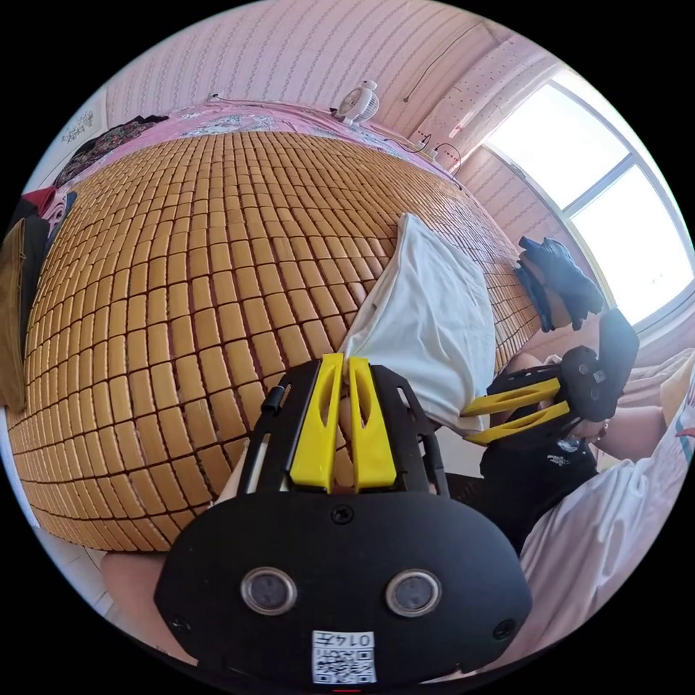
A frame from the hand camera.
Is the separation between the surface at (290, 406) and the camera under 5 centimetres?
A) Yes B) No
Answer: B
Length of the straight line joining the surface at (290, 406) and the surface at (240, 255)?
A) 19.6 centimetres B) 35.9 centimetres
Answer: A
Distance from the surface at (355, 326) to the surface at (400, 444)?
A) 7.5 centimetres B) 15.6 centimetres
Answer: B
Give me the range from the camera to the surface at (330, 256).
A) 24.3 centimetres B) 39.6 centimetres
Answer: A
